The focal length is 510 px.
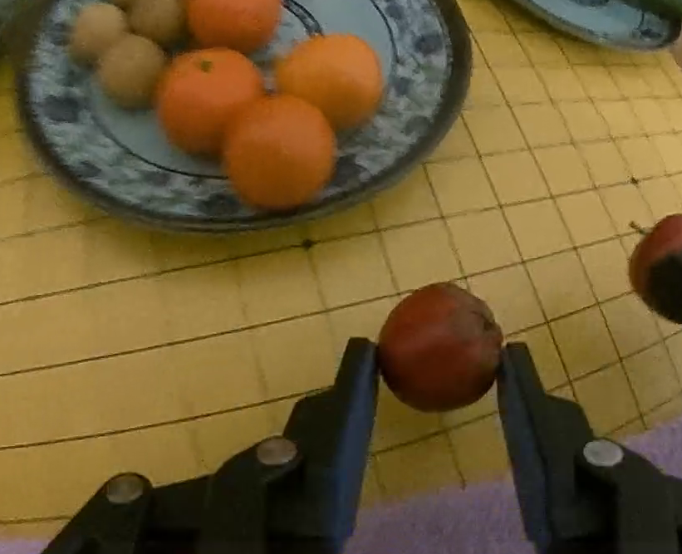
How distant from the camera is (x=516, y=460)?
0.305 feet

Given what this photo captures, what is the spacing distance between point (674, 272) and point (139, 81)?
17.1cm

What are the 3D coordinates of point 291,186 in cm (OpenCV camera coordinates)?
(-1.4, -2.4, 13.5)

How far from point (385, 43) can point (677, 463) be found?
196mm

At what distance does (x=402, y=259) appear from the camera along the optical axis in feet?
0.541

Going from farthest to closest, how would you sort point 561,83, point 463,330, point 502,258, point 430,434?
point 561,83, point 502,258, point 430,434, point 463,330

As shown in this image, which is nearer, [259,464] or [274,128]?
[259,464]

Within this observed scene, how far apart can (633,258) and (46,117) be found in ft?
0.641

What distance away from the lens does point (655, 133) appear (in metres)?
0.204

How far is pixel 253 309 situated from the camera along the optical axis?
153 mm

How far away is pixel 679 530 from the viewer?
2.37 inches

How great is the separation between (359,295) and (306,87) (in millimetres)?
66

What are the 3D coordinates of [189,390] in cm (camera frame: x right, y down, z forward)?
(-4.5, 3.3, 14.2)

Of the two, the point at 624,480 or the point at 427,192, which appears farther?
the point at 427,192

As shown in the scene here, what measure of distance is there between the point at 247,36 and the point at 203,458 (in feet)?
0.443

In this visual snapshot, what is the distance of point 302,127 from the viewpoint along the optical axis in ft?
0.433

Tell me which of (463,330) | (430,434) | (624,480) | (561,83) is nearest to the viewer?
(624,480)

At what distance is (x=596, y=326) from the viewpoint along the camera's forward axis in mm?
165

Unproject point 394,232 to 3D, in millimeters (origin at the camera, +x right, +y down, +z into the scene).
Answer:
(18, -15, 168)

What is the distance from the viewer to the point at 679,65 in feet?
0.774

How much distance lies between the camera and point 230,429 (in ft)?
0.459

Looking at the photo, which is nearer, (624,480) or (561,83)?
(624,480)

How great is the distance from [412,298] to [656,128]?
0.582 ft
